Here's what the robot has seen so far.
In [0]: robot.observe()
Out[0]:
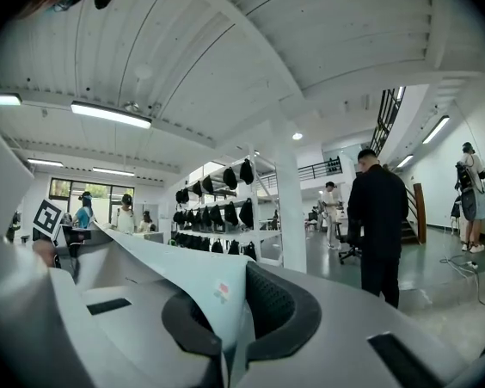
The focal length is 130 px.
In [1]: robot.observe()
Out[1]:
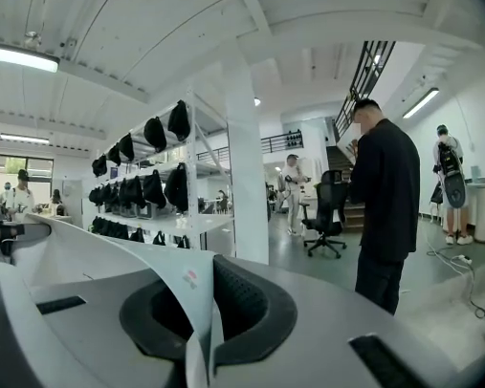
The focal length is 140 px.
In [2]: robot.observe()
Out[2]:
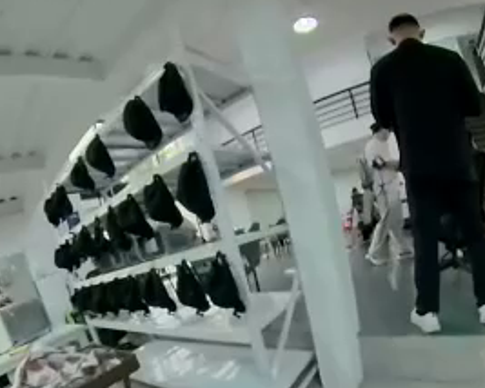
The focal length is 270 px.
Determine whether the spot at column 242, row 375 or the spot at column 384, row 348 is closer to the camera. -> The spot at column 384, row 348
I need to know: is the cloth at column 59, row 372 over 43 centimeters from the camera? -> Yes
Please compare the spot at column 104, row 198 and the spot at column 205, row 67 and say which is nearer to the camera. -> The spot at column 205, row 67
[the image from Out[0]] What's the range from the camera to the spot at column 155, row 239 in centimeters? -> 173 centimeters
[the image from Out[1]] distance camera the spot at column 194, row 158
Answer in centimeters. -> 76 centimeters
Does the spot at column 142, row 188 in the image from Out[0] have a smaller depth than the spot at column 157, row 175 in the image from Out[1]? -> No
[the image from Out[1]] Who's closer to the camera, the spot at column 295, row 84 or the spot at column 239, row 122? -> The spot at column 239, row 122
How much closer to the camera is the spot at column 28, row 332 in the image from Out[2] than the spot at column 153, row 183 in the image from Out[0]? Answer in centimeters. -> 307 centimeters
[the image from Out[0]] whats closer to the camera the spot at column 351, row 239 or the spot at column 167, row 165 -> The spot at column 351, row 239
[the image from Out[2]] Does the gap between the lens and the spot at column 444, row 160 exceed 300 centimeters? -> No
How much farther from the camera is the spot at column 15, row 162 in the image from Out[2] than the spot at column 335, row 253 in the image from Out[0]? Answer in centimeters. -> 92 centimeters
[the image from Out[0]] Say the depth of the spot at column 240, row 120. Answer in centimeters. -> 210 centimeters
